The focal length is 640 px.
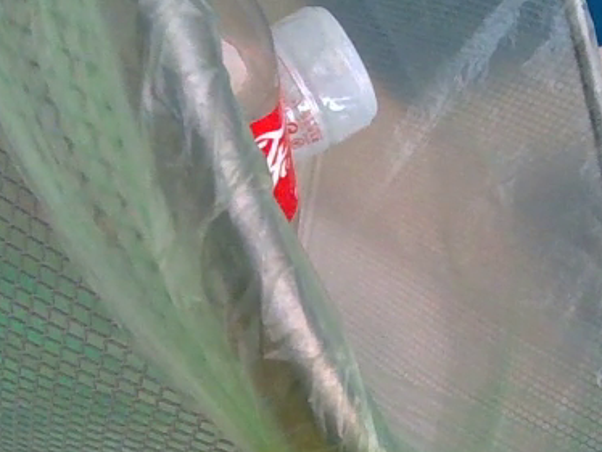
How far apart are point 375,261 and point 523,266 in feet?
0.210

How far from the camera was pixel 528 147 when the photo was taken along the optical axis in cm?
27.1

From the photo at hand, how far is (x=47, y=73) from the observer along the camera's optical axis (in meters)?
0.067

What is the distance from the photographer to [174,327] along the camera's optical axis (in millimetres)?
69

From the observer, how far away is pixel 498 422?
0.739ft

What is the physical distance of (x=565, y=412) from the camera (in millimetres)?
218

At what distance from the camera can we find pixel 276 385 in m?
0.066

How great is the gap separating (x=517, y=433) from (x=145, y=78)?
20.3 centimetres

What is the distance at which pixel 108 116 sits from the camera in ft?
0.211

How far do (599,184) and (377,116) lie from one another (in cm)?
10.2

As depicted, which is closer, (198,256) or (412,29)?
(198,256)

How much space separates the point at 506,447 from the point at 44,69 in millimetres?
203

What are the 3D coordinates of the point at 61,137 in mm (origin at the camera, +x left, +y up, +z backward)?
(24, 9, -68)

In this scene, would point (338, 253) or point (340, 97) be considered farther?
point (338, 253)

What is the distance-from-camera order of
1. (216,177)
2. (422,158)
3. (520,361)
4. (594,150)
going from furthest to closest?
(422,158)
(594,150)
(520,361)
(216,177)

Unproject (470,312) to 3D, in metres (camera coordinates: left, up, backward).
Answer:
(-0.071, -0.036, -0.257)

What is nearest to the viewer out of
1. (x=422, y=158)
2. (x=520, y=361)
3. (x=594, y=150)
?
(x=520, y=361)

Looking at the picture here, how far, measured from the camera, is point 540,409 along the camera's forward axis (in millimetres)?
222

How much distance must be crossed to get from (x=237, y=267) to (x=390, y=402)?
0.651ft

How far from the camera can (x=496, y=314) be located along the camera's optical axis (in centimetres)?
25.2

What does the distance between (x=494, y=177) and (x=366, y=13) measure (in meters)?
0.091

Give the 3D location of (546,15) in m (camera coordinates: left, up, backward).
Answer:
(-0.103, 0.089, -0.261)

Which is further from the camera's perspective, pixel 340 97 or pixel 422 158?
pixel 422 158
